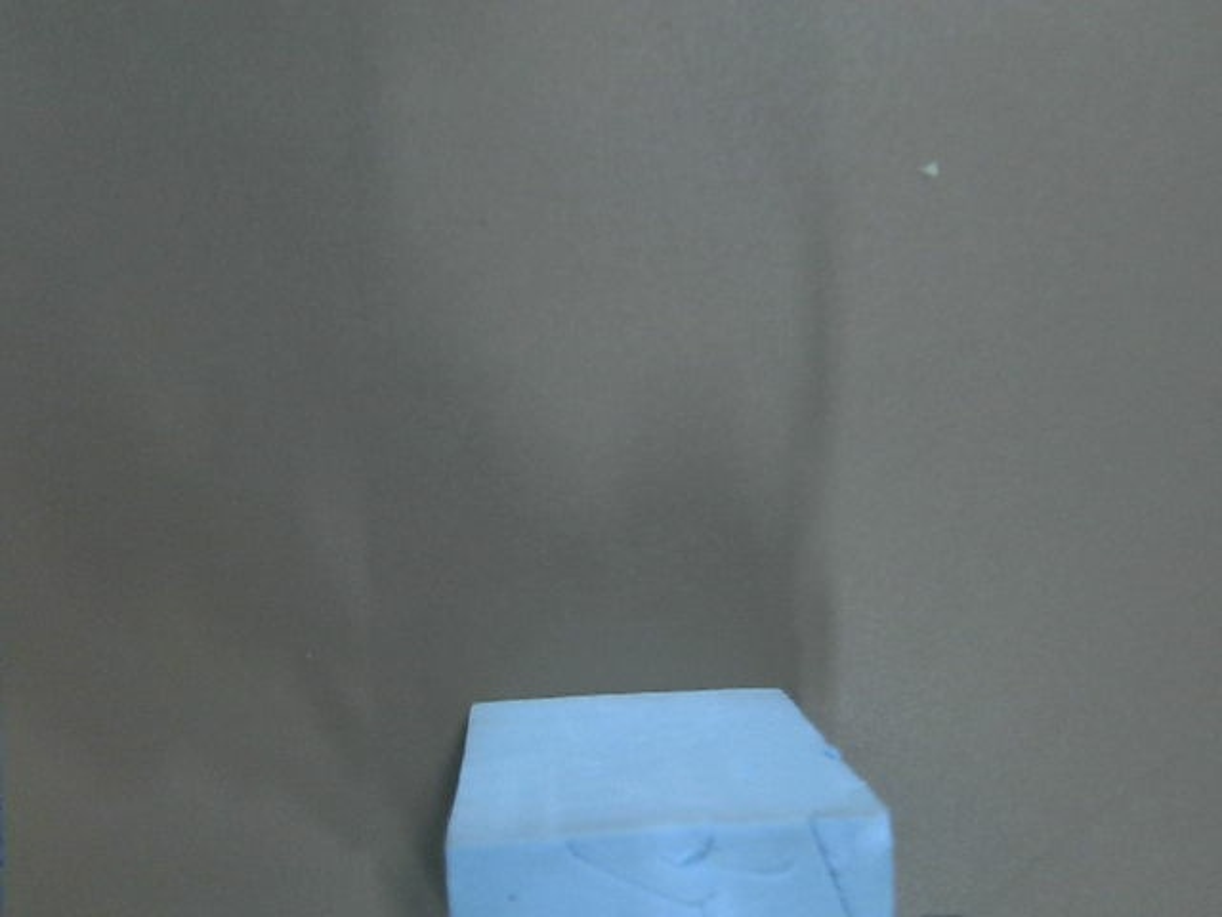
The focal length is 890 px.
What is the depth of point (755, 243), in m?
0.175
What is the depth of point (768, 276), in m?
0.176
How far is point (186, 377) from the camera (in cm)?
16.9
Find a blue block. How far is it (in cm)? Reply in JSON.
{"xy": [680, 803], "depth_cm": 12.5}
